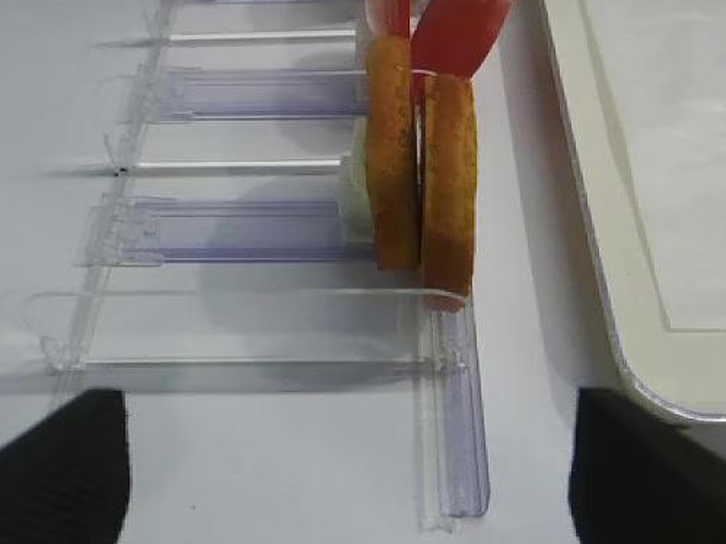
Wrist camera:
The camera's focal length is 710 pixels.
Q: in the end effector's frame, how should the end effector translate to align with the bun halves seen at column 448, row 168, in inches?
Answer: Shift 1.4in to the right and 0.5in up.
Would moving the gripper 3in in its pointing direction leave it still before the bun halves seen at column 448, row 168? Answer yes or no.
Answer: yes
